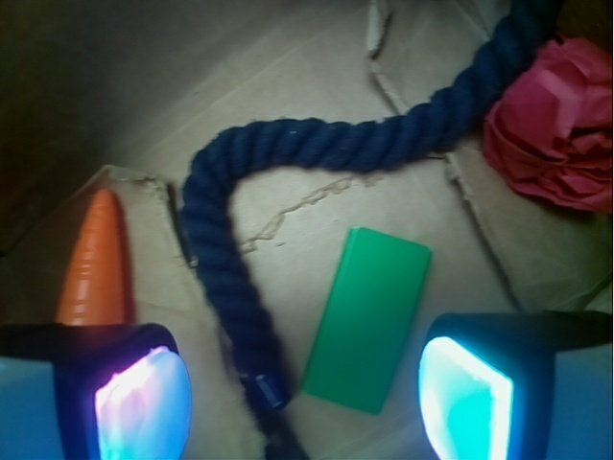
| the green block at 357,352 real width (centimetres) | 2.8 |
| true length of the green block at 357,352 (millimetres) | 60 |
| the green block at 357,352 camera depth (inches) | 4.2 |
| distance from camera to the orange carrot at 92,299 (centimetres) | 12.1 |
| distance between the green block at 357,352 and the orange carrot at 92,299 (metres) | 0.103 |
